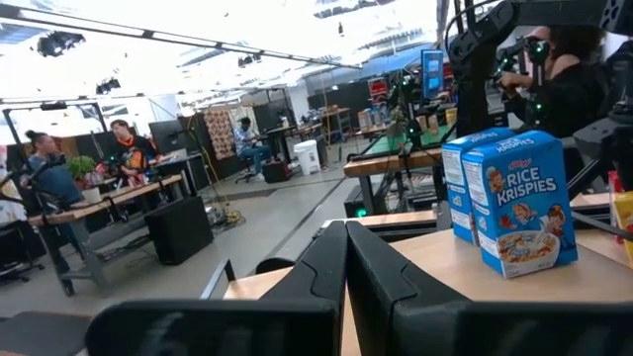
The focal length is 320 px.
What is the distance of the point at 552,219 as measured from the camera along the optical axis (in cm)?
29.7

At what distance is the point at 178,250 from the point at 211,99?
307.8cm

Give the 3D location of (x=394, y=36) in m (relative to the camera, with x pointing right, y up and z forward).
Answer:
(1.244, 2.385, 5.257)

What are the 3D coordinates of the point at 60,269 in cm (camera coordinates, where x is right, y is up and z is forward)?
(-264.5, -91.1, 324.8)

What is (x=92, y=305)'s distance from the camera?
9.447 feet

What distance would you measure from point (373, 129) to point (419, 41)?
3.862 meters

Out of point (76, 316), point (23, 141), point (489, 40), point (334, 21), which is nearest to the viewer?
point (489, 40)

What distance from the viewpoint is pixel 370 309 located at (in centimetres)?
7.4

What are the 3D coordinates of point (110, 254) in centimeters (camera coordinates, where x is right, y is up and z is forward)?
(-227.5, -80.7, 346.6)

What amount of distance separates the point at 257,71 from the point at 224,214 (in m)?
2.613

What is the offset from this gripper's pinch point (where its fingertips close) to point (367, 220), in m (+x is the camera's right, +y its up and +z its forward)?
(0.137, -0.099, 0.858)

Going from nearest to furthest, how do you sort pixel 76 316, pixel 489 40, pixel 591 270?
pixel 591 270
pixel 489 40
pixel 76 316

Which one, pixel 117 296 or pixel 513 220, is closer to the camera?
pixel 513 220

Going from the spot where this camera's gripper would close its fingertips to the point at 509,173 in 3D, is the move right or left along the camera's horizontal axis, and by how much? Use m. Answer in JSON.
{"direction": "right", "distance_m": 0.164}

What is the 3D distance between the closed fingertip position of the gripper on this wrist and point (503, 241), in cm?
25.4

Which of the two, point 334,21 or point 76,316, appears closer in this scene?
point 76,316

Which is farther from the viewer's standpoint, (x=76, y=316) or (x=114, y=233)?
(x=114, y=233)

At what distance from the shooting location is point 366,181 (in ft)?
6.325

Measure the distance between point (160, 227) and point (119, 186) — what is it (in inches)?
29.06

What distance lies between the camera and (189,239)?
357.0 centimetres

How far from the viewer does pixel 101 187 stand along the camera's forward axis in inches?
134.58

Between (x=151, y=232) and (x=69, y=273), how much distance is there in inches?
33.39

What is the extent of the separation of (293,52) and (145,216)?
357.0 centimetres

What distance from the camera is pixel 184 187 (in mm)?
4235

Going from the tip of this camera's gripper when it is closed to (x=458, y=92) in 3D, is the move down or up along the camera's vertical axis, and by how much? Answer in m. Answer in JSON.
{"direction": "up", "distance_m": 0.196}

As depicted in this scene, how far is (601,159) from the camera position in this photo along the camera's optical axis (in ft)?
1.402

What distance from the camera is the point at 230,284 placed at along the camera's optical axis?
43.3 centimetres
